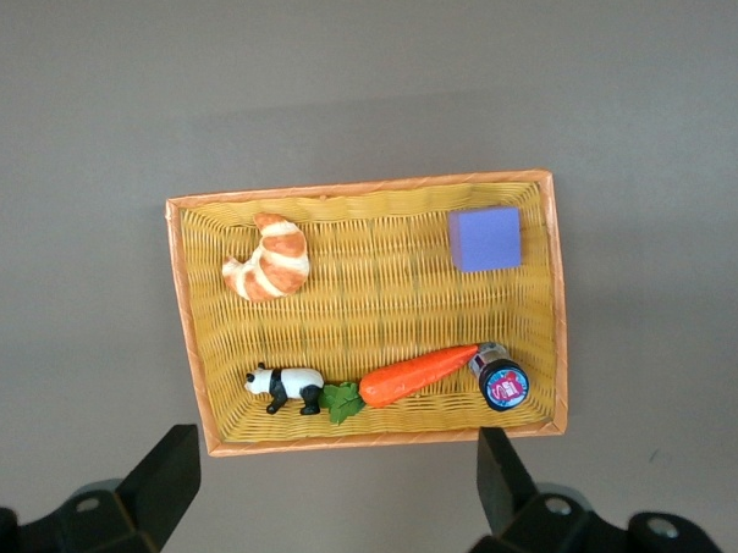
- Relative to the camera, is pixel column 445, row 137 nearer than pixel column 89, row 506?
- nope
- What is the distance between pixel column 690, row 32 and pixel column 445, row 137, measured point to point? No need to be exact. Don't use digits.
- twenty-nine centimetres
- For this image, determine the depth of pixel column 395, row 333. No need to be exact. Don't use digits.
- fifty-six centimetres
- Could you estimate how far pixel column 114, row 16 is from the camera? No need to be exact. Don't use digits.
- fifty-two centimetres
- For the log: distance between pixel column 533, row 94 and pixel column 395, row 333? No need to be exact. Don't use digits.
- thirty-one centimetres
